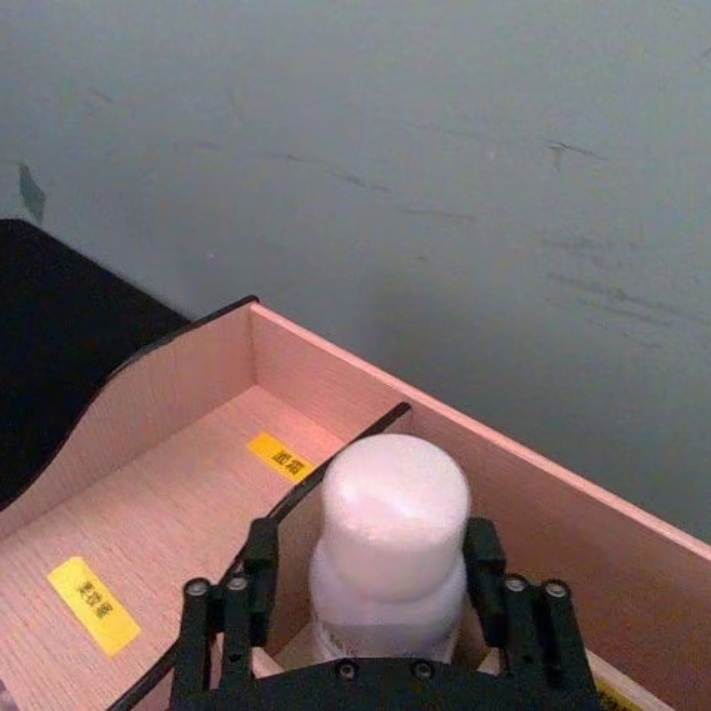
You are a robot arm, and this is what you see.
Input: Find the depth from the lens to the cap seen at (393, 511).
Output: about 5.2 inches
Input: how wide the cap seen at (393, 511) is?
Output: about 1.4 inches
